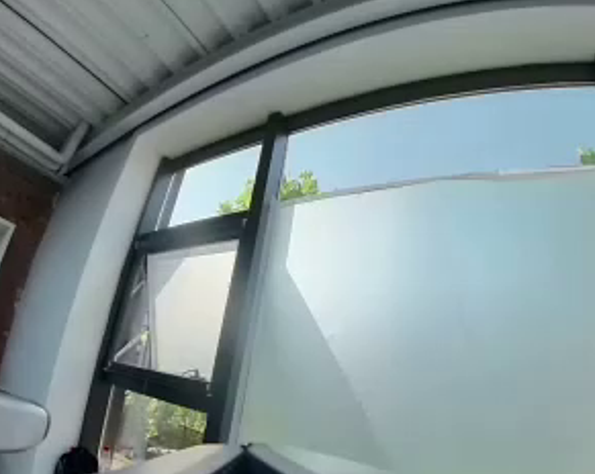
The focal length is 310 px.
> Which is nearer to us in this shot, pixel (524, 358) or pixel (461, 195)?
Pixel (524, 358).
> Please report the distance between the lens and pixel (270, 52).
Roughly 1.504 meters.
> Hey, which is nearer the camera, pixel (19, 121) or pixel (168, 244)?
Pixel (168, 244).
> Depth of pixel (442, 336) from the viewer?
Roughly 0.919 meters.
